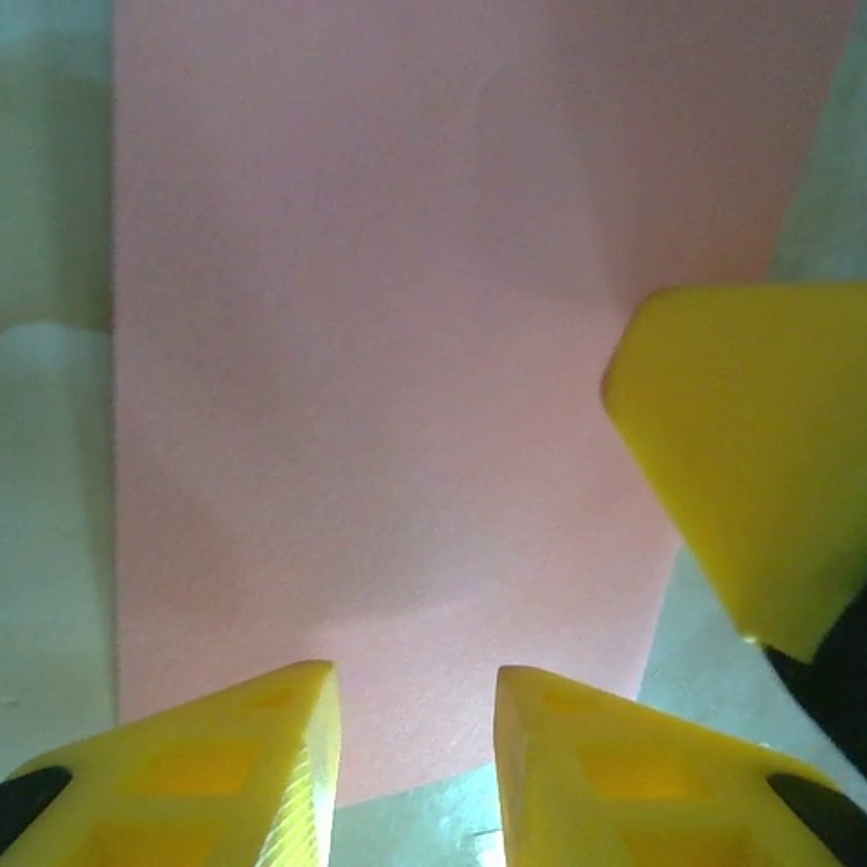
Getting the fingertips onto the pink sheet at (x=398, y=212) requires moving 0.3 cm left, 5.9 cm up and 1.6 cm forward.
